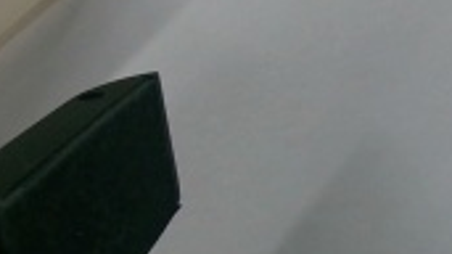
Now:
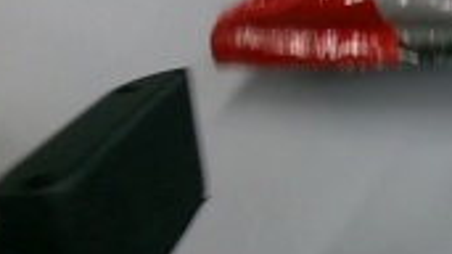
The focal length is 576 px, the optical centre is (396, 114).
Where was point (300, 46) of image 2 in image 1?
moved
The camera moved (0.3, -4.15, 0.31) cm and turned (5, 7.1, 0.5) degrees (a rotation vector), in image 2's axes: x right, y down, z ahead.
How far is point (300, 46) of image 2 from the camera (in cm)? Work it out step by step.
Match in image 1: it moved, so can't triangulate
Estimated depth ≈ 16.5 cm
